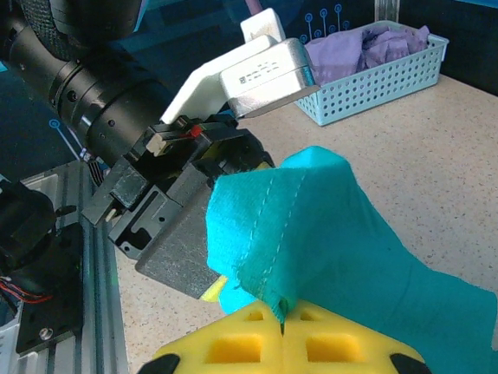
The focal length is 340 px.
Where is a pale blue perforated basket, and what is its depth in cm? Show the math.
Location: (366, 89)
Edges: (311, 116), (444, 53)
Size in the image = sqrt((444 - 311)^2 + (116 - 53)^2) = 147 px
True size: about 28.0 cm
Distance from the camera = focal length * true size / size in the image = 340 * 28.0 / 147 = 64.8 cm
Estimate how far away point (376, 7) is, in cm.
77.5
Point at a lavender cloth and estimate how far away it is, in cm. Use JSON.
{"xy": [339, 55], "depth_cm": 64.1}
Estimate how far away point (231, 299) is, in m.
0.154
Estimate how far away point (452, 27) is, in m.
0.657
